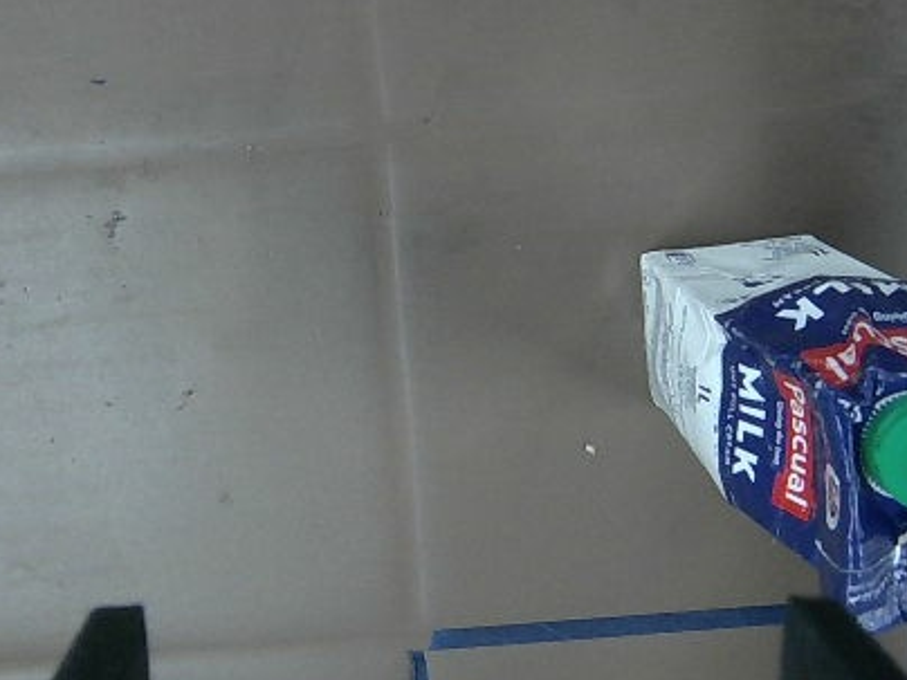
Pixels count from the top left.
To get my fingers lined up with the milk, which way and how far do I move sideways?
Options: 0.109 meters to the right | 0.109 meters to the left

0.109 meters to the right

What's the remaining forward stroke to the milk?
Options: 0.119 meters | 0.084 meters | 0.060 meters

0.119 meters

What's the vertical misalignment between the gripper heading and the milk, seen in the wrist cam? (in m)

0.007 meters up

